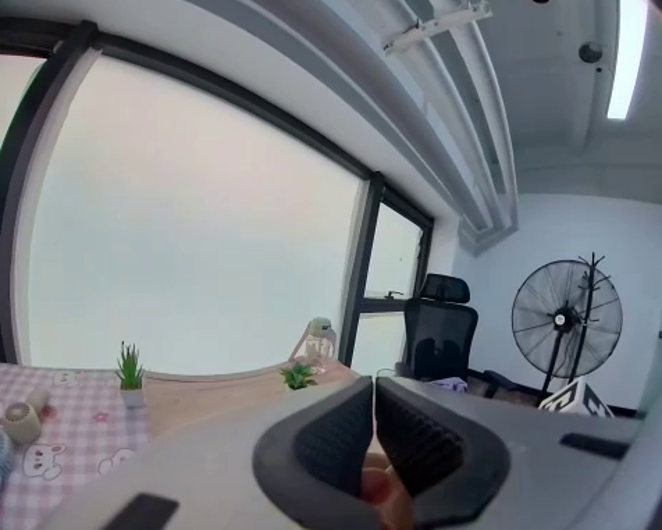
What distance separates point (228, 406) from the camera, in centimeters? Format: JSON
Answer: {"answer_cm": 42.8}
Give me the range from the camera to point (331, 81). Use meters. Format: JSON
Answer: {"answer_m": 0.701}
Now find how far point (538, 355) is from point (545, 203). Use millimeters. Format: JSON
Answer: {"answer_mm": 2062}
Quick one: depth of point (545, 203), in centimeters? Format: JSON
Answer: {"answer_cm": 173.5}
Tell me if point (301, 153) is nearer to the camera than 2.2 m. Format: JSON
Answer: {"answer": true}
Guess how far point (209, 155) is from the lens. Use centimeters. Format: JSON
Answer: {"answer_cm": 78.9}
